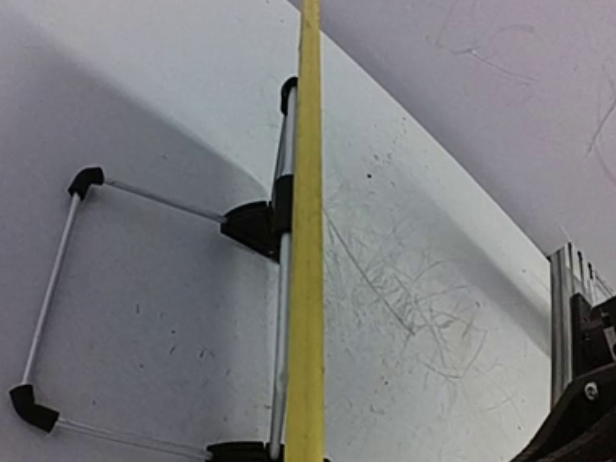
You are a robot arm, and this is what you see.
Input: How far away from the viewer does point (84,73) sit? (Unit: cm) Number only.
Output: 36.4
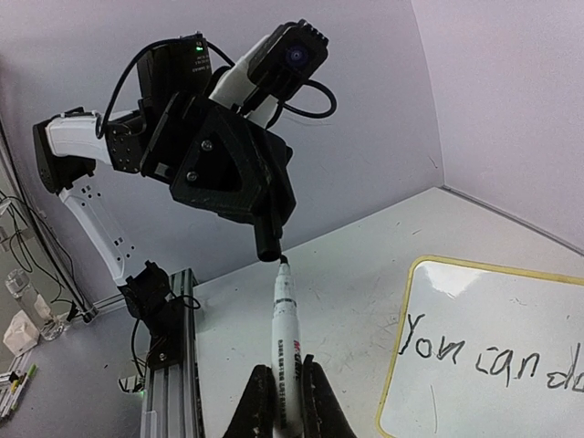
Input: How far away from the viewer does point (91,171) sit? (Unit: cm) Number only.
Output: 46.6
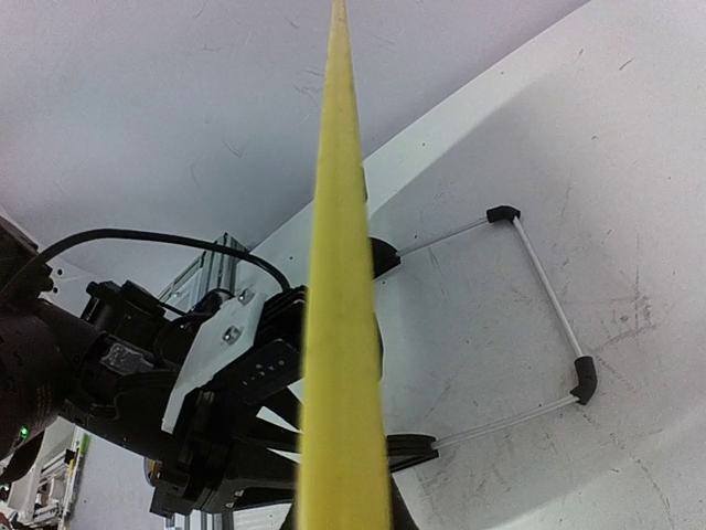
Input: How far away from the viewer does point (640,167) sit? (Unit: cm) Number only.
Output: 21.0
